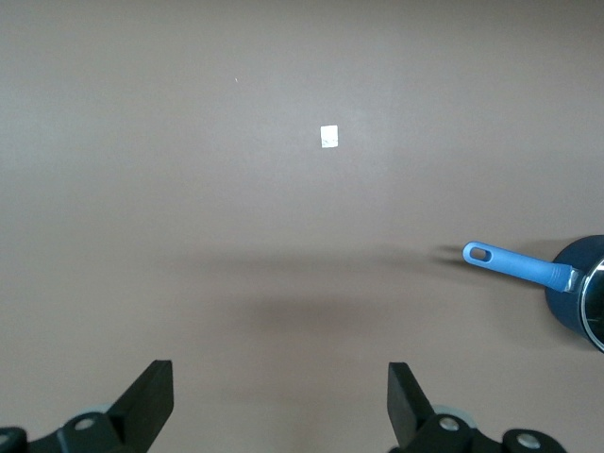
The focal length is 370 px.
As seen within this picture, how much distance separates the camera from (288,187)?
55.6 centimetres

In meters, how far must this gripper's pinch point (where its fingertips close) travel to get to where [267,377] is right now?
0.471

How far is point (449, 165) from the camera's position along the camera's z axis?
54.4 centimetres

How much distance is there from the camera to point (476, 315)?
57.2 cm

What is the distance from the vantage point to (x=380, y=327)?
1.902ft

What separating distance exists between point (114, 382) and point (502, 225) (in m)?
0.675

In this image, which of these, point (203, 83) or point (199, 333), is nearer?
point (203, 83)

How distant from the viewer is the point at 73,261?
0.582 m

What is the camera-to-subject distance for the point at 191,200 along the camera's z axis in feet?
1.847

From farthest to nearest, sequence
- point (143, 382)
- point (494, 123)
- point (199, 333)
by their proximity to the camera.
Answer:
point (199, 333) → point (494, 123) → point (143, 382)

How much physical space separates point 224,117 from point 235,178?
9.2 centimetres

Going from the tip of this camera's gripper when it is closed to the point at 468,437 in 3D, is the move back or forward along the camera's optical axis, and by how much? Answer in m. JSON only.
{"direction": "back", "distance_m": 0.065}

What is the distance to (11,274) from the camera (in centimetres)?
58.8

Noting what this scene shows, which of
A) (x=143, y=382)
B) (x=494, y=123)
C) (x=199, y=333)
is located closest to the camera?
(x=143, y=382)

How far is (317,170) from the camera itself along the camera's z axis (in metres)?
0.551

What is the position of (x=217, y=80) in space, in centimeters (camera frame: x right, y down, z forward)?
(-12.9, -22.2, 53.8)

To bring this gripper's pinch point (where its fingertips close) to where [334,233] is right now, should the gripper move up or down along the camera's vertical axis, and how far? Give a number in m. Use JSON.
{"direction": "up", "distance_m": 0.058}

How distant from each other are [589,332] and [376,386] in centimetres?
30.9

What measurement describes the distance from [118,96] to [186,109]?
10.5 cm

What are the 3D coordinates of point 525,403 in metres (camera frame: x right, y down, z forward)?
(0.357, 0.280, 0.588)

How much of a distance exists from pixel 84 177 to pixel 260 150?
10.93 inches

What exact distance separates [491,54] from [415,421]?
56.5 cm

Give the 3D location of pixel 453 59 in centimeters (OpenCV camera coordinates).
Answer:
(21.4, -24.7, 52.4)

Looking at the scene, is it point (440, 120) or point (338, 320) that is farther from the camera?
point (338, 320)

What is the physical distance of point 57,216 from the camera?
57.3 centimetres

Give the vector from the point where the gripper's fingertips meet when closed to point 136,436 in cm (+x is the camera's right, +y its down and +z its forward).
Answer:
(-4.5, 0.6, -4.5)
